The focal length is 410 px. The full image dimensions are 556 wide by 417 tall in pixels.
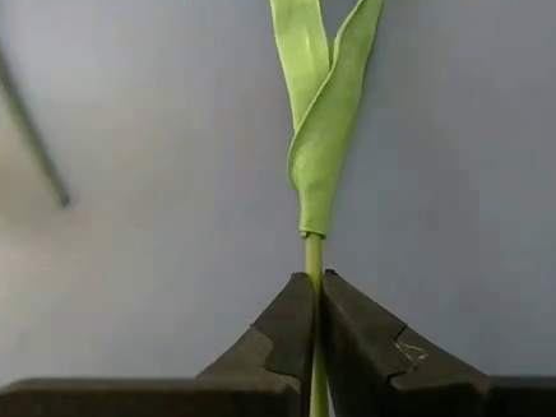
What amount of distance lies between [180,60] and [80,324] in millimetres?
116

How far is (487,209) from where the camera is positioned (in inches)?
4.87

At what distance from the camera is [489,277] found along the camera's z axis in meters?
0.119

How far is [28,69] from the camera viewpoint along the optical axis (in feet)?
0.681

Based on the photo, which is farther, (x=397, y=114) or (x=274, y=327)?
(x=397, y=114)

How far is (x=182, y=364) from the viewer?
0.475 ft

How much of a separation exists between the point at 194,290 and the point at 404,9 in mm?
126

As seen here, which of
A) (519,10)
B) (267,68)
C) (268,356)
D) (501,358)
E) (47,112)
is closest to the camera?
(268,356)

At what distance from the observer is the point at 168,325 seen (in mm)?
150

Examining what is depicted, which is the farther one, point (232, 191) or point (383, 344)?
point (232, 191)

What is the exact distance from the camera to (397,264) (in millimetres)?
129

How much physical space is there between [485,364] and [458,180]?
55 mm

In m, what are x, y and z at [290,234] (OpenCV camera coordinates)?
(0.004, 0.009, 0.143)

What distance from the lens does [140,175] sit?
0.169 metres

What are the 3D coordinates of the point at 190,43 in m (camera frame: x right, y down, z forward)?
(-0.037, -0.069, 0.176)

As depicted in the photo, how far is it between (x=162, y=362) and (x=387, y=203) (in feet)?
0.318

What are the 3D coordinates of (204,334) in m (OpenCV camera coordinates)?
(-0.026, 0.045, 0.145)

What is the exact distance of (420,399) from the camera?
1.84 inches

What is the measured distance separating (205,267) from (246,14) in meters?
0.103

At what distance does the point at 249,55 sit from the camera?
16.5cm

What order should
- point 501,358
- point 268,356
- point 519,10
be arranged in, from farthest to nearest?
point 519,10, point 501,358, point 268,356

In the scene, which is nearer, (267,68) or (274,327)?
(274,327)
